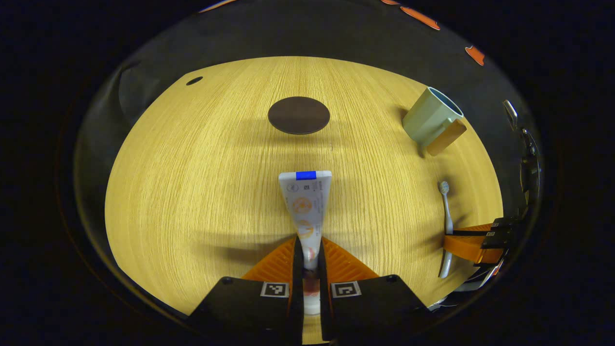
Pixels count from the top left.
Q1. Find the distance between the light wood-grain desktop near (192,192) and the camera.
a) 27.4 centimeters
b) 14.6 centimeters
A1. b)

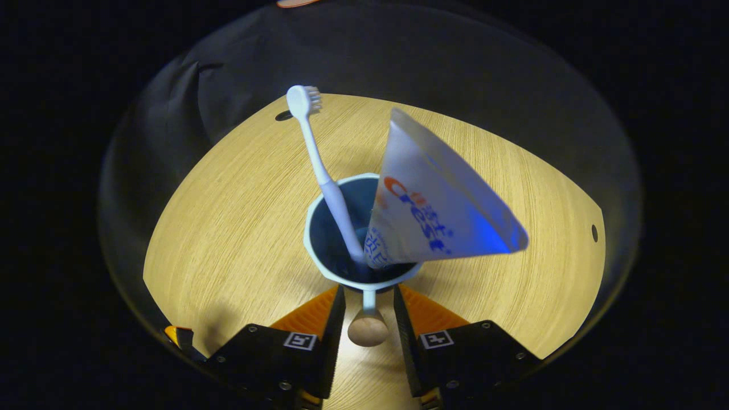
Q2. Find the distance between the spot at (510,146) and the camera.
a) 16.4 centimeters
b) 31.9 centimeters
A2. b)

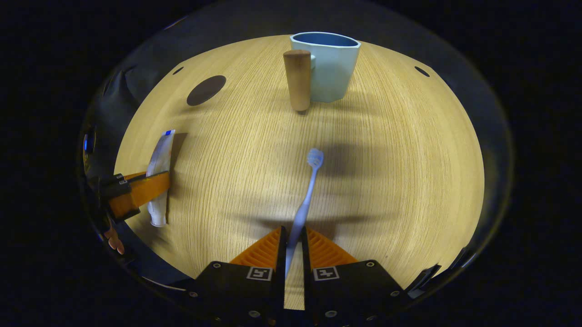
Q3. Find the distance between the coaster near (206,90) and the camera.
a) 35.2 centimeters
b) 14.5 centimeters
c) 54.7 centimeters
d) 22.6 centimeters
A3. d)

